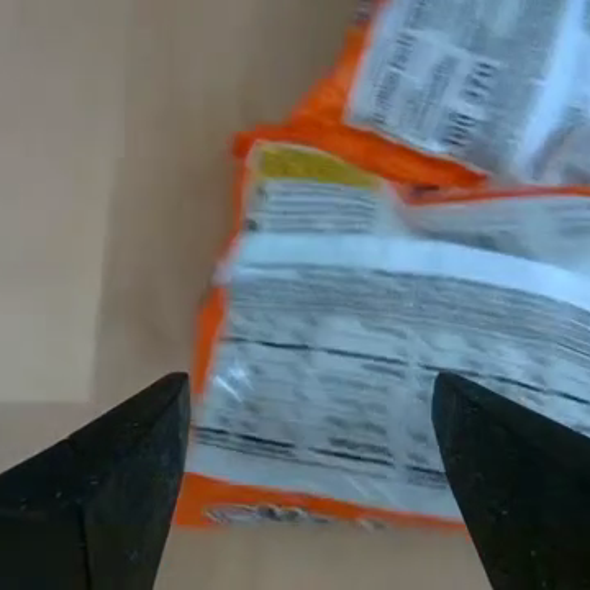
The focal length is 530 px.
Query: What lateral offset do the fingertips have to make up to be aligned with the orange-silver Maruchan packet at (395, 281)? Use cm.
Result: right 2.0 cm
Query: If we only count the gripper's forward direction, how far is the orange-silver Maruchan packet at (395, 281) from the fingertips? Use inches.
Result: 0.7 in
